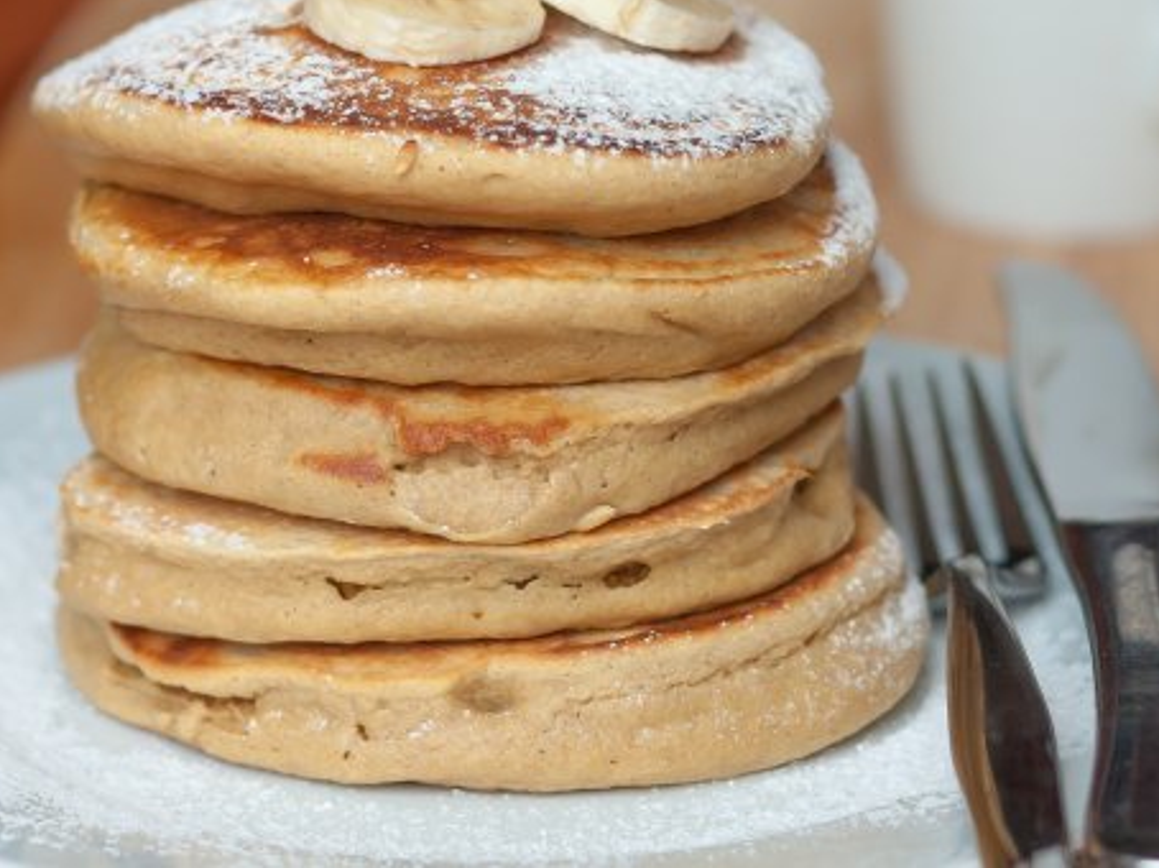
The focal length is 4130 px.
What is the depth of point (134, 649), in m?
0.53
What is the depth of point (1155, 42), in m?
0.78
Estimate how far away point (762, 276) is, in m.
0.52
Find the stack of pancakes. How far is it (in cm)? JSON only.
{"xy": [473, 404], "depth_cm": 51.2}
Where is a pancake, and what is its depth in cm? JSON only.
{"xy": [537, 693], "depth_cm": 51.2}
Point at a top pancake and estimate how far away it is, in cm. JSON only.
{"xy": [442, 126], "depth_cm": 50.1}
